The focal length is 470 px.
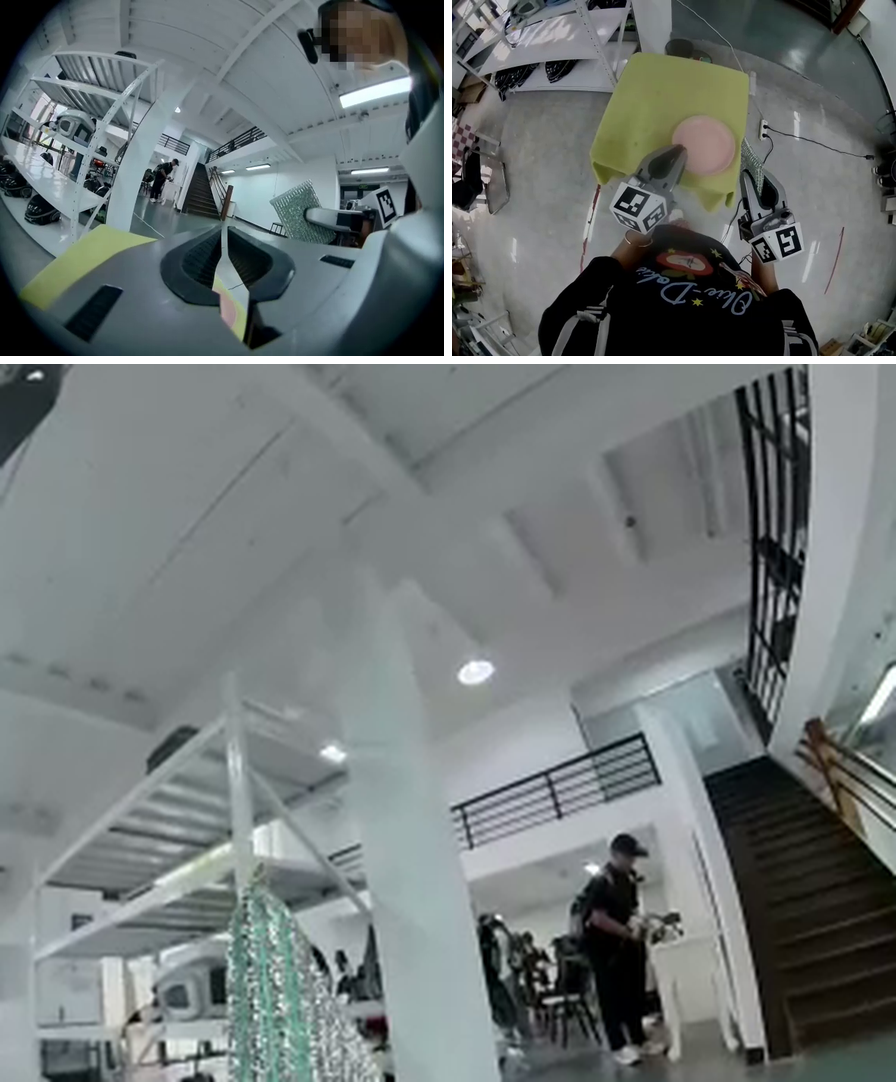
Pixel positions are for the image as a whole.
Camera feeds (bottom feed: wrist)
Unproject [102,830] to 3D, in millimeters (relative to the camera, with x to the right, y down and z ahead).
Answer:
(-1346, 360, 1504)

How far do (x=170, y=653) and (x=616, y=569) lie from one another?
6205mm

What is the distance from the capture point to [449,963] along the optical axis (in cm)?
123.0

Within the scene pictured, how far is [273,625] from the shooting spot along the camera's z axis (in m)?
2.103

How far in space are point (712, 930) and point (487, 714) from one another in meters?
5.465

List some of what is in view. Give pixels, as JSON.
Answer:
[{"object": "person", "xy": [622, 949]}, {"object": "staircase", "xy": [863, 888]}]

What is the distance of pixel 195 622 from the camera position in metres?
2.175

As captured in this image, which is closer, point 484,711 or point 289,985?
point 289,985

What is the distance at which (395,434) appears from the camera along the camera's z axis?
1.787m

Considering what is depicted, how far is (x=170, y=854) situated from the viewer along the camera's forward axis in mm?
1908

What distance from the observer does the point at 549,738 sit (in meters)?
7.361

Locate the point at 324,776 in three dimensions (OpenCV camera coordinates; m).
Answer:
(-0.452, 0.189, 1.737)

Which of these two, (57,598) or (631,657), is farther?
(631,657)

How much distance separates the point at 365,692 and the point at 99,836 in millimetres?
1234

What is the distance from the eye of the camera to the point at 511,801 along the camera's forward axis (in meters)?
7.218

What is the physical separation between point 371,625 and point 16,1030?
5.062 metres

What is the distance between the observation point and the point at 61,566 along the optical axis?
161.0 cm

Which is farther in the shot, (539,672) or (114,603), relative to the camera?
(539,672)
